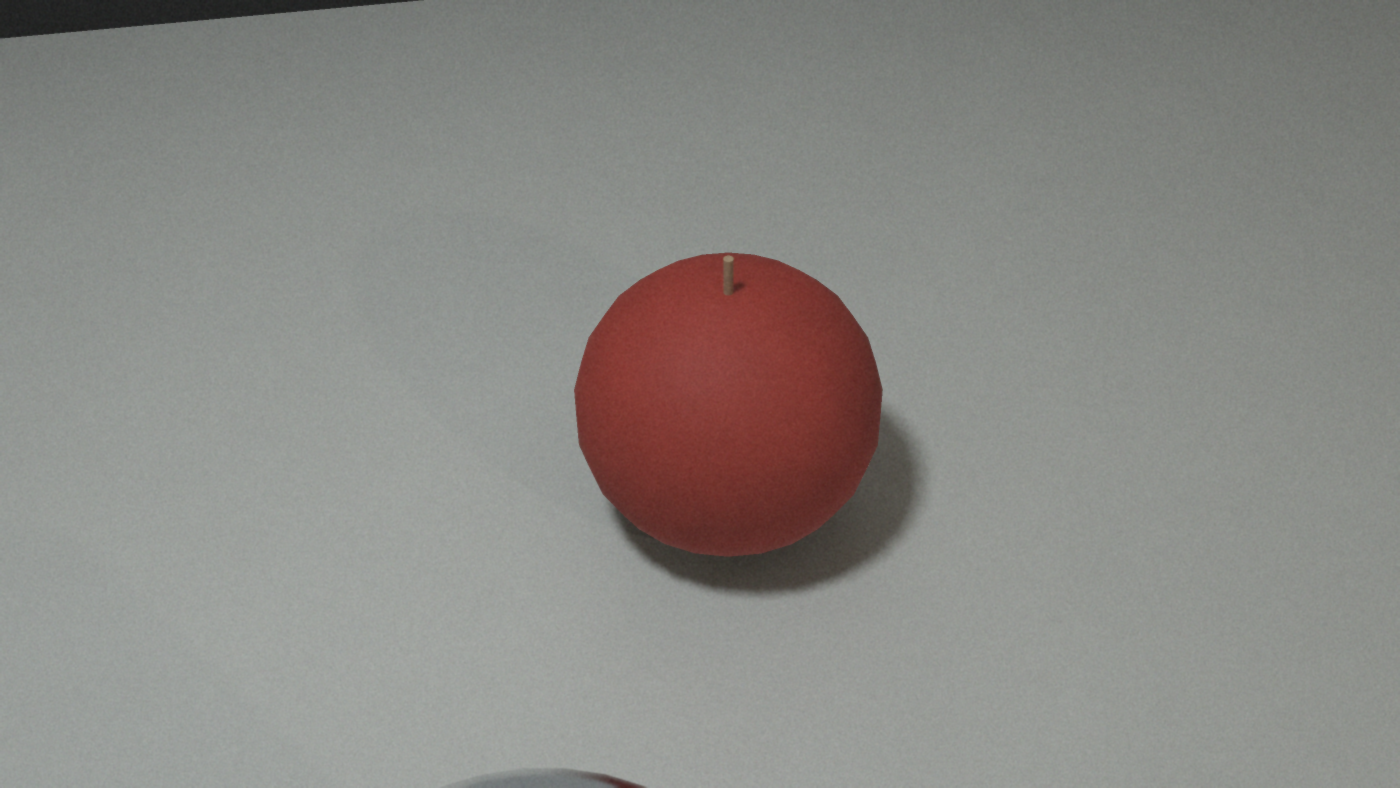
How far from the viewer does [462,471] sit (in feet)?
1.468

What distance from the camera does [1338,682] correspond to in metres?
0.389

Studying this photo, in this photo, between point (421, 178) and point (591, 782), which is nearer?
point (591, 782)

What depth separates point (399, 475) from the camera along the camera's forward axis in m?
0.446

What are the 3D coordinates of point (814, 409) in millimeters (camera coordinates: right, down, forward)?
(27, 4, 379)

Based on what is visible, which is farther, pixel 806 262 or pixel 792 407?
pixel 806 262

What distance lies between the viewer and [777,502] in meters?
0.383

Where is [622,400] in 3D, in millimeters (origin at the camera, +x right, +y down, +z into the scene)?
(-19, 2, 383)

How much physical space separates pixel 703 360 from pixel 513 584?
0.085 metres

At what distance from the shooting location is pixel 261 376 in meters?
0.479

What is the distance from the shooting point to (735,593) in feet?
1.354

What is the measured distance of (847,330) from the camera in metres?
0.394

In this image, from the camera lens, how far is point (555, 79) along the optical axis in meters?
0.606

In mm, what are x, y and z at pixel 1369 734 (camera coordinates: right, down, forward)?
(159, 81, 378)

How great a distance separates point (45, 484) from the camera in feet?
1.460

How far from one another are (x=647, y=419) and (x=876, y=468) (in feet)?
0.305

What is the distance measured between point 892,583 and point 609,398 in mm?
91

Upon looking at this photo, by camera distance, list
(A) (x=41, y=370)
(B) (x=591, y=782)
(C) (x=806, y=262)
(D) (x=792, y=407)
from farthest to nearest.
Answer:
(C) (x=806, y=262)
(A) (x=41, y=370)
(D) (x=792, y=407)
(B) (x=591, y=782)

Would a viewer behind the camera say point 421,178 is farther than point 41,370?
Yes

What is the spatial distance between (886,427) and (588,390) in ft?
0.343

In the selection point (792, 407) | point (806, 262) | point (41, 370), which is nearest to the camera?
point (792, 407)

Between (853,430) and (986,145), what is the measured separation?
0.215 metres

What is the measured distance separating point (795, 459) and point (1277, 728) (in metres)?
0.131
